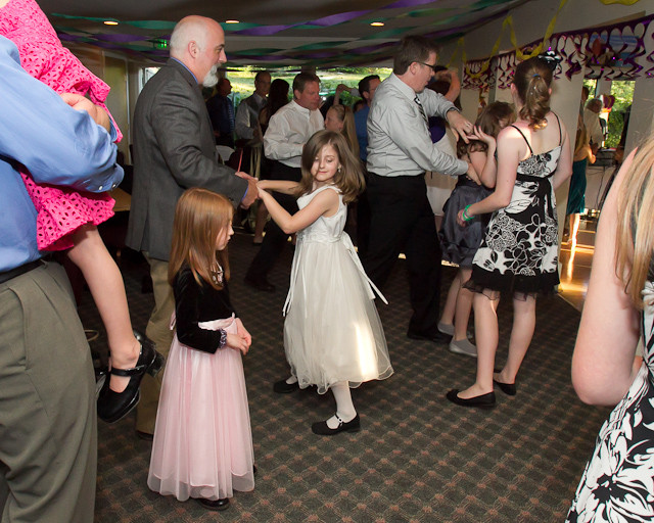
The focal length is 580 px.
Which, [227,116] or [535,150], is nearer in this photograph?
[535,150]

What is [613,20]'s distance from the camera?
4.39m

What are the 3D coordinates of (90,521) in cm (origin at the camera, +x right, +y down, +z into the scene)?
(-51, 56, 127)

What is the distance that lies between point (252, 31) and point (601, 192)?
5472mm

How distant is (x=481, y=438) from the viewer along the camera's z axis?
9.02ft

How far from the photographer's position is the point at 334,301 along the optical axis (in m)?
2.72

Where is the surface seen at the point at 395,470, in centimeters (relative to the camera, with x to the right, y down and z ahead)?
(29, 89, 248)

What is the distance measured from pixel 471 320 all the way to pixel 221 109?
5.26 meters

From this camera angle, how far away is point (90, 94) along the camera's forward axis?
4.06 ft

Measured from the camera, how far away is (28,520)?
1.12 meters

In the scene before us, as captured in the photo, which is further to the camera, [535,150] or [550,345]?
[550,345]

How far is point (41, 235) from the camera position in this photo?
108cm

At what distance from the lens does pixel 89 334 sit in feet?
12.1

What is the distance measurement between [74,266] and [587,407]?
9.72 ft

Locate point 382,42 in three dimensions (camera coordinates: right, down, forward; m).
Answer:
(0.85, -3.33, 8.88)

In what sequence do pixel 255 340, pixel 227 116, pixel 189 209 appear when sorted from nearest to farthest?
pixel 189 209, pixel 255 340, pixel 227 116

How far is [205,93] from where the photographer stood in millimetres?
11766

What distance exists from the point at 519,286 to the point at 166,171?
1775mm

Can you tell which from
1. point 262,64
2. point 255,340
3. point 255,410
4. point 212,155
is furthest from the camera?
point 262,64

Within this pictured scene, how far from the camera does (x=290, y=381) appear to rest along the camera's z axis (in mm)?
3150

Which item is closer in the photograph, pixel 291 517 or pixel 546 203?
pixel 291 517

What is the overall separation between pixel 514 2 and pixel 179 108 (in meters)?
4.50

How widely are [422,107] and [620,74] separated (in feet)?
6.02
